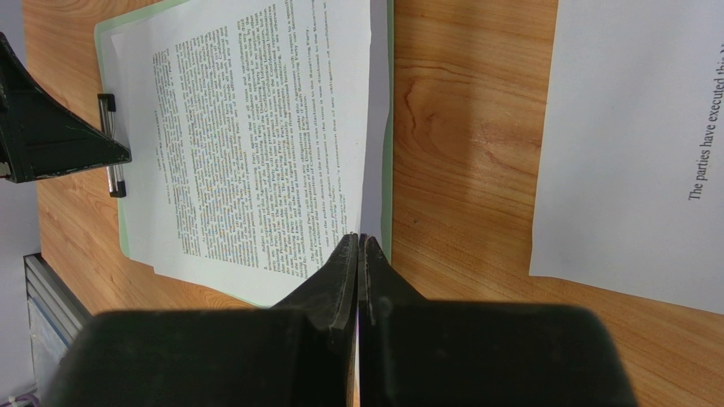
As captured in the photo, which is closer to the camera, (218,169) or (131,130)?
(218,169)

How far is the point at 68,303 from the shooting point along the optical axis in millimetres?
511

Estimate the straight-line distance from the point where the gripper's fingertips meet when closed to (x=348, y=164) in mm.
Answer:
58

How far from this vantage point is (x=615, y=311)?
0.460ft

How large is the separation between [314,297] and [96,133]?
312mm

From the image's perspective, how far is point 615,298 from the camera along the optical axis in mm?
140

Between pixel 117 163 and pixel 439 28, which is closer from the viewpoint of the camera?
pixel 439 28

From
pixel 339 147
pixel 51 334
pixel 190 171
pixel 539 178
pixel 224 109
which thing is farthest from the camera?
pixel 51 334

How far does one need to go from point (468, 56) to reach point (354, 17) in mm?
61

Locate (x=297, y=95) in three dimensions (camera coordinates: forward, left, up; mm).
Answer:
(206, 33, 60)

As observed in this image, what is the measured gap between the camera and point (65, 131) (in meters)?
0.282

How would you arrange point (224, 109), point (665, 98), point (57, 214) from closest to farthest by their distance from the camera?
point (665, 98), point (224, 109), point (57, 214)

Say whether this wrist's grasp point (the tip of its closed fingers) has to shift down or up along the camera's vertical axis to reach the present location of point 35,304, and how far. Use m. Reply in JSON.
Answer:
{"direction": "down", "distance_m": 0.150}

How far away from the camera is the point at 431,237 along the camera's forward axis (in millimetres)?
179

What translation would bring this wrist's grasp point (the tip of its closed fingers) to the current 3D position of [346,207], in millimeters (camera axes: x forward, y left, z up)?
(50, 5, 14)

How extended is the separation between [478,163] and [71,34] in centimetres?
42.1

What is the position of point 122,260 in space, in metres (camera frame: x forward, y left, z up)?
(0.383, 0.249, -0.062)

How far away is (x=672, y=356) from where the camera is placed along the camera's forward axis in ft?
0.436

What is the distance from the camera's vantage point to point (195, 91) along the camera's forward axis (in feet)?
0.852

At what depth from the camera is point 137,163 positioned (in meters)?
0.324

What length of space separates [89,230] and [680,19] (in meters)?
0.525

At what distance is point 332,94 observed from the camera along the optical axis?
0.192m

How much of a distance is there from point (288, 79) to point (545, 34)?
13.1 cm

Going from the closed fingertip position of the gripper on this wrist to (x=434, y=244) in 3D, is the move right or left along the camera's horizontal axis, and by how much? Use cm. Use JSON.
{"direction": "right", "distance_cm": 3.9}

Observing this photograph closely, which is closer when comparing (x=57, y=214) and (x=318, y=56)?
(x=318, y=56)

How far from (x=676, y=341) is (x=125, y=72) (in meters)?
0.397

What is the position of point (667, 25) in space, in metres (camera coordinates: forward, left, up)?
(0.119, -0.102, 0.058)
